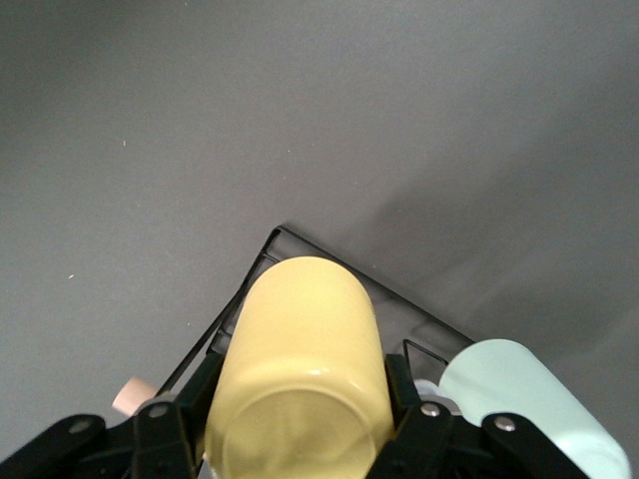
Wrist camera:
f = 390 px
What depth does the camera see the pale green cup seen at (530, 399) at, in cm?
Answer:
19.9 centimetres
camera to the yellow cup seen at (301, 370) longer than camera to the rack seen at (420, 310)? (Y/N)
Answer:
N
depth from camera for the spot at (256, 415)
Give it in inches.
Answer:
4.2 inches
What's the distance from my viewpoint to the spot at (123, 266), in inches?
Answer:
13.1 inches
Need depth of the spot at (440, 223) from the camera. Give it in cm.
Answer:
31.8 centimetres
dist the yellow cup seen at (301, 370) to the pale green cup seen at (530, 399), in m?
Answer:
0.154 metres
